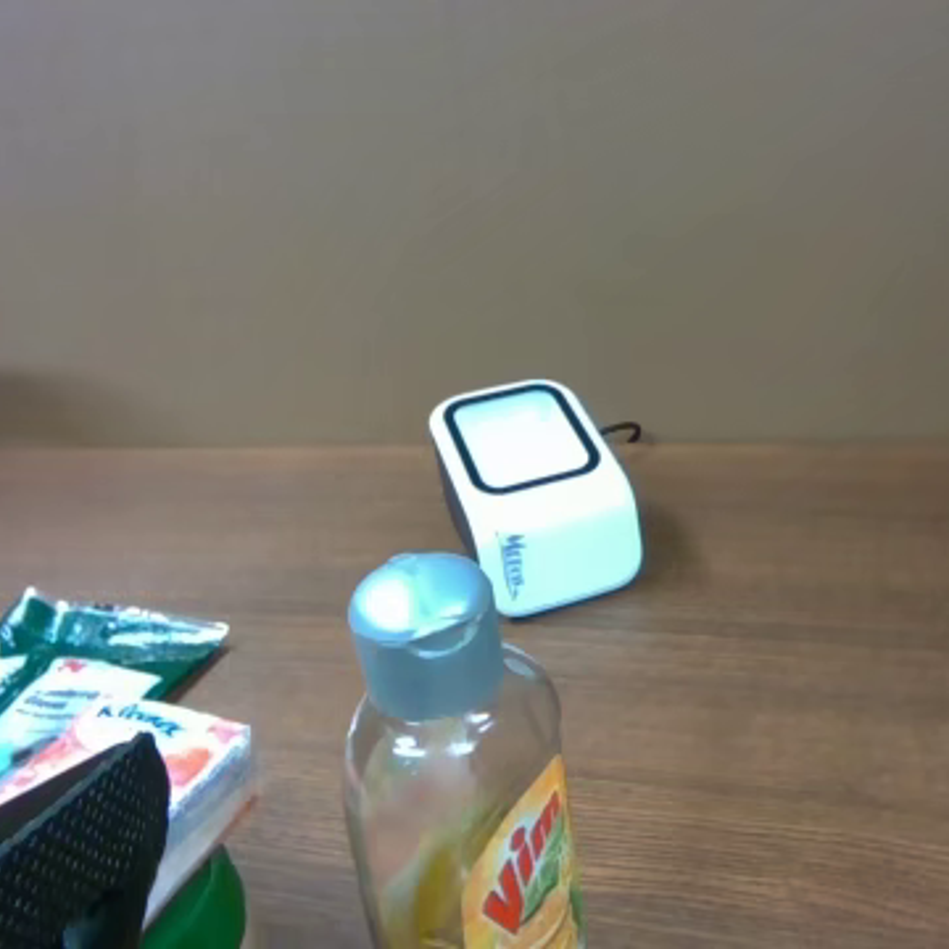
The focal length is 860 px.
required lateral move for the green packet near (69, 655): left
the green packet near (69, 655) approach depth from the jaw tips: 0.28 meters
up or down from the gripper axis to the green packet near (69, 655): down
